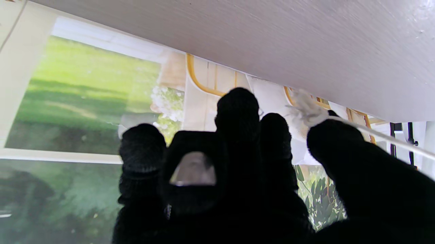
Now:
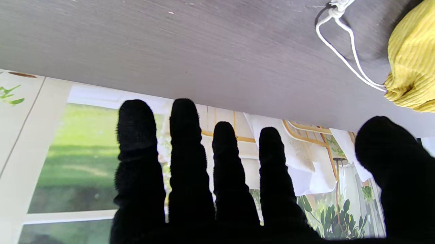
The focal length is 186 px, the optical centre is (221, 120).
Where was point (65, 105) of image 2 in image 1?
[49, 38]
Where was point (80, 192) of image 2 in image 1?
[65, 132]
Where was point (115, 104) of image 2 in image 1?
[106, 45]
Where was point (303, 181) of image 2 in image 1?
[299, 151]
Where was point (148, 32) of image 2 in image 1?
out of view
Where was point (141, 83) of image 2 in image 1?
[136, 18]
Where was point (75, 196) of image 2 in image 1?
[60, 136]
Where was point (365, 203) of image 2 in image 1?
hidden
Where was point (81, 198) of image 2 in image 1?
[66, 138]
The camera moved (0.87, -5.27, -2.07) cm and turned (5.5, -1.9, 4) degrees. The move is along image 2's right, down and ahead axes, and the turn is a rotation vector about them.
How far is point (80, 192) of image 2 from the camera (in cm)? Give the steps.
In image 1: (65, 132)
Lens distortion: small
Without the rotation = (65, 132) rotated by (-5.5, 1.9, -4) degrees = (75, 160)
Parallax in y = 160 - 192 = -32 px
Pixels from centre = 160 - 120 = 40 px
Depth = (focal length * move down - pixels from centre * move ahead) / parallax = (186 * (-5.27) - 40 * (-2.07)) / (-32) = (-980.22 - (-82.8)) / (-32) = -897.42 / (-32) = 28.0 cm
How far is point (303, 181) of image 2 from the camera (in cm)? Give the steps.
In image 1: (299, 151)
Lens distortion: small
Without the rotation = (299, 151) rotated by (-5.5, 1.9, -4) degrees = (311, 164)
Parallax in y = 164 - 181 = -17 px
Pixels from centre = 164 - 120 = 44 px
Depth = (focal length * move down - pixels from centre * move ahead) / parallax = (186 * (-5.27) - 44 * (-2.07)) / (-17) = (-980.22 - (-91.08)) / (-17) = -889.14 / (-17) = 52.3 cm
